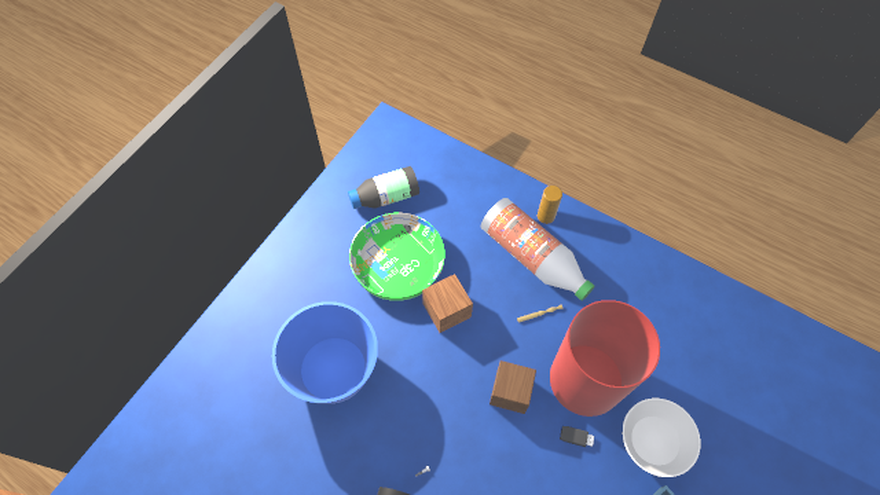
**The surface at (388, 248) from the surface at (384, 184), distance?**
10 cm

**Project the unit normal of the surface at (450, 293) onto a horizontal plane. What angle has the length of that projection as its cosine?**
90 deg

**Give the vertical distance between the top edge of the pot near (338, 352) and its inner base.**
8 cm

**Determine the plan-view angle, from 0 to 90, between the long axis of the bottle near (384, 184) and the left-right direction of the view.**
21 deg

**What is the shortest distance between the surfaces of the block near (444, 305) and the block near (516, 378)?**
9 cm

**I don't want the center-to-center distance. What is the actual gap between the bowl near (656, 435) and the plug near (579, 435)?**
4 cm

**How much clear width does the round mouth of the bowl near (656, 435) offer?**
10 cm

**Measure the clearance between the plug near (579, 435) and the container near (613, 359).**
2 cm

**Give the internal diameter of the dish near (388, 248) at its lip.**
14 cm

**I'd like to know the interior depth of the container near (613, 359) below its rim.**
16 cm

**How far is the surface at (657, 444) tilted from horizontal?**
0 deg

